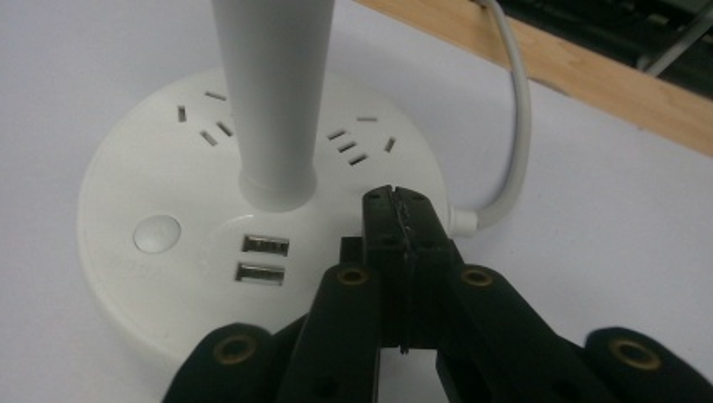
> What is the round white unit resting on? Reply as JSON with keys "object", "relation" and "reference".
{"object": "round white unit", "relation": "on", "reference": "white surface"}
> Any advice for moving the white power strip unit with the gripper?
Grip it by the upright column and leave some slack in the cable so it doesn't get tugged.
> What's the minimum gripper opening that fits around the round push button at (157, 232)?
The true width of the round push button at (157, 232) is 1.2 centimeters.
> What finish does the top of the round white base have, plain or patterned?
plain, smooth white
